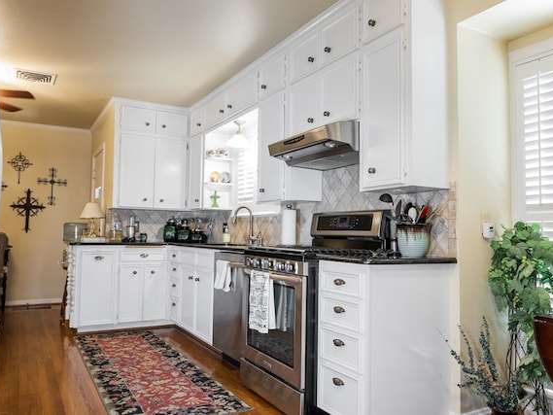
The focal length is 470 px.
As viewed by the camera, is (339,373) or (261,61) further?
(261,61)

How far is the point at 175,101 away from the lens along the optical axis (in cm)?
560

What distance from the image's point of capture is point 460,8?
8.95ft

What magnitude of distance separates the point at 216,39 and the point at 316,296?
7.51 ft

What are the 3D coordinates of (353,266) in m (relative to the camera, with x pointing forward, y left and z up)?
(2.41, -0.40, -0.31)

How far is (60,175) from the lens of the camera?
7055mm

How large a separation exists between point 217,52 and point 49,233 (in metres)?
4.40

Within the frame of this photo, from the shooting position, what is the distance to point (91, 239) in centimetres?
514

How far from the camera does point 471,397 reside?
8.59 ft

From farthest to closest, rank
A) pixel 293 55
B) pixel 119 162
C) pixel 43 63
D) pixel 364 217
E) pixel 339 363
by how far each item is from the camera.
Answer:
pixel 119 162
pixel 43 63
pixel 293 55
pixel 364 217
pixel 339 363

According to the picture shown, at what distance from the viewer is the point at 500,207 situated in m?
2.82

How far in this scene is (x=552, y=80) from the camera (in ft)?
8.80

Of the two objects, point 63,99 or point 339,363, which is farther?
point 63,99

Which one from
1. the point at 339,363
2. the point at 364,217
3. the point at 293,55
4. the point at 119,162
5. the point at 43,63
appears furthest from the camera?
the point at 119,162

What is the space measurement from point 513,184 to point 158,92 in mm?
3844

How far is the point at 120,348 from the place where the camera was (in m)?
4.22

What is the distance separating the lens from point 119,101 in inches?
217

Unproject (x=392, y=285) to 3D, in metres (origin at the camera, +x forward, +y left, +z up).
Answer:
(2.44, -0.60, -0.40)

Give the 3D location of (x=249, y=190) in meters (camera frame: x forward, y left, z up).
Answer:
(5.11, 0.30, 0.18)

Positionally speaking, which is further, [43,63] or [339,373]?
[43,63]

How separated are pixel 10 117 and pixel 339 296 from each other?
604 centimetres

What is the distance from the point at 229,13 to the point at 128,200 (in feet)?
9.64

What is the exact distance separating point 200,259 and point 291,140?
65.3 inches
